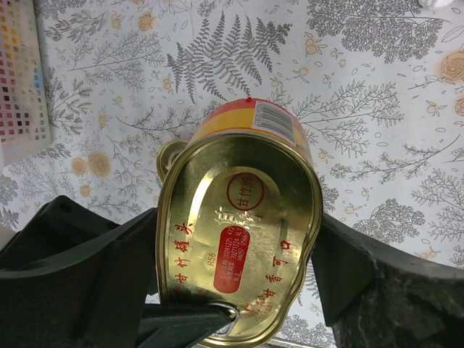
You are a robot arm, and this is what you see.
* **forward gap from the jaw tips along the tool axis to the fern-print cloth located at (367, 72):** 0.195 metres.
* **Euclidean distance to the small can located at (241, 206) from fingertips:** 0.024 metres.
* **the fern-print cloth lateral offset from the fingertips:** 0.141 metres to the right.
